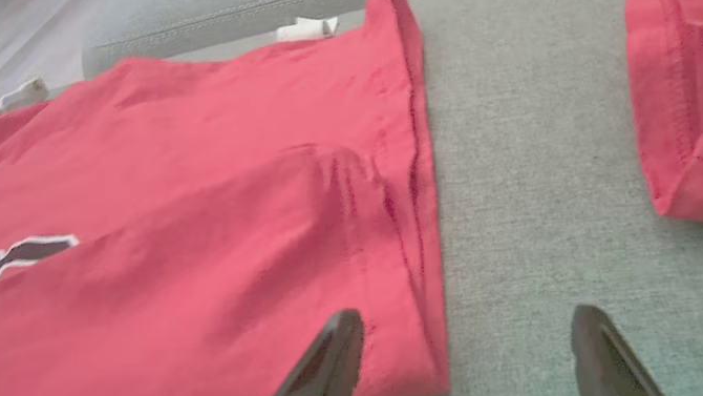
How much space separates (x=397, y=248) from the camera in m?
0.16

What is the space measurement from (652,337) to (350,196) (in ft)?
0.33

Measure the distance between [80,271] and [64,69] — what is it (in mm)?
1654

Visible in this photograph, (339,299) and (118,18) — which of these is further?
(118,18)

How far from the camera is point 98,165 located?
27.6cm

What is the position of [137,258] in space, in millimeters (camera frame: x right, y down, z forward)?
(-70, 21, 188)

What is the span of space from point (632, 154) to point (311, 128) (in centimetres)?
13.3

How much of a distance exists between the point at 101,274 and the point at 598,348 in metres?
0.17

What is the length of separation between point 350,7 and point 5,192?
1.115 feet

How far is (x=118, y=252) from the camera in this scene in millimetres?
193

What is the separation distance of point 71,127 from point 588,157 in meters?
0.27

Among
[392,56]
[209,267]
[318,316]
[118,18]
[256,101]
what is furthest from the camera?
[118,18]

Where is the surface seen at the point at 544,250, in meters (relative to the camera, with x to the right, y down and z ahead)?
(0.059, 0.015, 0.151)

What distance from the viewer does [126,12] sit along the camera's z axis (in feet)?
2.01

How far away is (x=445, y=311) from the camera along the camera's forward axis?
0.479 ft

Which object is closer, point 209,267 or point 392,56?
point 209,267

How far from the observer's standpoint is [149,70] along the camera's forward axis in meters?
0.32

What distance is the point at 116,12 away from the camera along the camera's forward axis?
2.036 feet

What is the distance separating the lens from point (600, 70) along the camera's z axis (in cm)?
21.0

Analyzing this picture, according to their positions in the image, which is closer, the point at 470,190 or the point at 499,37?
the point at 470,190

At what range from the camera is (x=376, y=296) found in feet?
0.48

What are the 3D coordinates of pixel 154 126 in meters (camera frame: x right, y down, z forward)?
(-0.093, -0.033, 0.282)

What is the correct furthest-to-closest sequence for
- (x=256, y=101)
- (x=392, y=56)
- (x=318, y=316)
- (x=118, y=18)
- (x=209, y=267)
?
(x=118, y=18) > (x=256, y=101) > (x=392, y=56) > (x=209, y=267) > (x=318, y=316)
